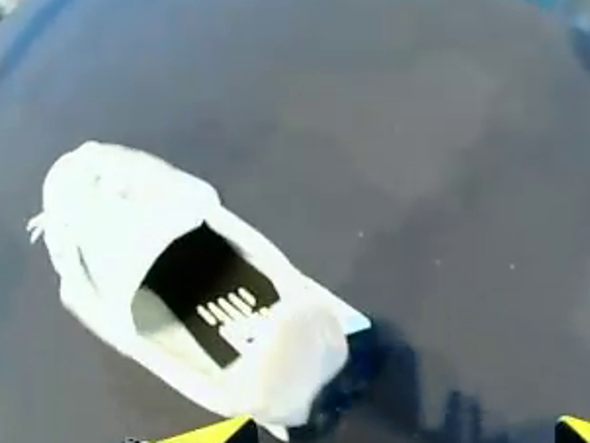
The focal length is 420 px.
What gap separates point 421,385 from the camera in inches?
9.05

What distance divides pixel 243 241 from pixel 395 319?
0.113 meters

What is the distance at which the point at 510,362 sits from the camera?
221mm

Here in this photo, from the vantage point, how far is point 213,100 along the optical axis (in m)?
0.359

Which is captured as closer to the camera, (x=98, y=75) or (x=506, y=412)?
(x=506, y=412)

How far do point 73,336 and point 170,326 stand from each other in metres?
0.137

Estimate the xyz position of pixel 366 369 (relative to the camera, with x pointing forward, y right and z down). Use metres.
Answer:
(0.241, 0.042, 0.092)

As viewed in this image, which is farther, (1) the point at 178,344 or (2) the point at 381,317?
(2) the point at 381,317

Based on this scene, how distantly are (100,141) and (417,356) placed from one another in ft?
1.141

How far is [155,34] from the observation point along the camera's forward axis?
0.430m

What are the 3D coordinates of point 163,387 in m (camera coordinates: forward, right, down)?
(0.268, -0.100, 0.112)

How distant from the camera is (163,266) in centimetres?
25.9

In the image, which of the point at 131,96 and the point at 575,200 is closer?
the point at 575,200

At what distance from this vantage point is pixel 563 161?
265mm

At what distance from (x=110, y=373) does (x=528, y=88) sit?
1.338 feet

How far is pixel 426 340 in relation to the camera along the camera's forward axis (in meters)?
0.240

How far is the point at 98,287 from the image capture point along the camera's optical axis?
197 mm

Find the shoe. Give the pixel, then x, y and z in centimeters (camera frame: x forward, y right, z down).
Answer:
(180, 297), at (24.7, -7.2, 4.4)
